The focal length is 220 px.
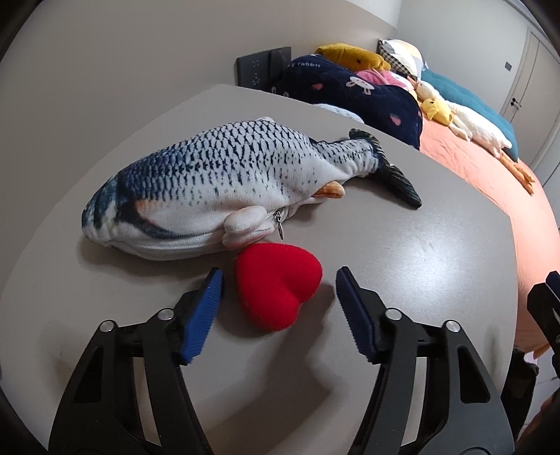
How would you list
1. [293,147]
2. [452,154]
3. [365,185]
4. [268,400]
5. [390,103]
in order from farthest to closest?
[452,154], [390,103], [365,185], [293,147], [268,400]

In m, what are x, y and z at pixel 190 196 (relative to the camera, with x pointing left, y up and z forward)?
(0.045, 0.013, 0.099)

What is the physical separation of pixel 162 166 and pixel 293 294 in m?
0.098

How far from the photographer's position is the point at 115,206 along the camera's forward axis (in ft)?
0.319

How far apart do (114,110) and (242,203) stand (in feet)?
0.744

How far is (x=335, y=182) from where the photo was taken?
0.139 m

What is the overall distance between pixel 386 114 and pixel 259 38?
272 mm

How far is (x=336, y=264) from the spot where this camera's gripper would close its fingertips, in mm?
36

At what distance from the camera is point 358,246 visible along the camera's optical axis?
0.460ft

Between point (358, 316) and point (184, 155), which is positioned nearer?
point (358, 316)

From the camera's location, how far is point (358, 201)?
0.532 feet

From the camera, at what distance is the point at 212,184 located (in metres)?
0.104

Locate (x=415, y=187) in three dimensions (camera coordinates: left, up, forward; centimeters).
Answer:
(-12.8, 3.4, 17.6)

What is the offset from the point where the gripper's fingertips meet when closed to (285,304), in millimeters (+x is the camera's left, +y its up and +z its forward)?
(-2, -4, -32)

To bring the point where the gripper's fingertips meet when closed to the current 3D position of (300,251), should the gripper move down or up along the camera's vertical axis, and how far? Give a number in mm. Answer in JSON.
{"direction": "up", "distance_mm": 20}

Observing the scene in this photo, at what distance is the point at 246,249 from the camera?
0.112 meters

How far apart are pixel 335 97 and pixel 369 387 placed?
379 millimetres

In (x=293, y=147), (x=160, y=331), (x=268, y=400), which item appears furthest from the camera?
(x=293, y=147)

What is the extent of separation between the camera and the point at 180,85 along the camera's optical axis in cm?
23.8

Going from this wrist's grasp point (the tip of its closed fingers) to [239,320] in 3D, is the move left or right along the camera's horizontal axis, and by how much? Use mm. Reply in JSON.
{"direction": "left", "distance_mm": 23}

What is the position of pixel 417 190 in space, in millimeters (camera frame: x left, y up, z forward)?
(-129, 30, 174)

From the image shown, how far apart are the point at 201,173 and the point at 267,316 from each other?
7.9cm

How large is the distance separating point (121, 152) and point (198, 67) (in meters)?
0.168

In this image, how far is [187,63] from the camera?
0.222 metres

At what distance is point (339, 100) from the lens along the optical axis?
308mm

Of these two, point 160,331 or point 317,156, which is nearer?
point 160,331

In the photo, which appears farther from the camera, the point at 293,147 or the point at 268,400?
the point at 293,147
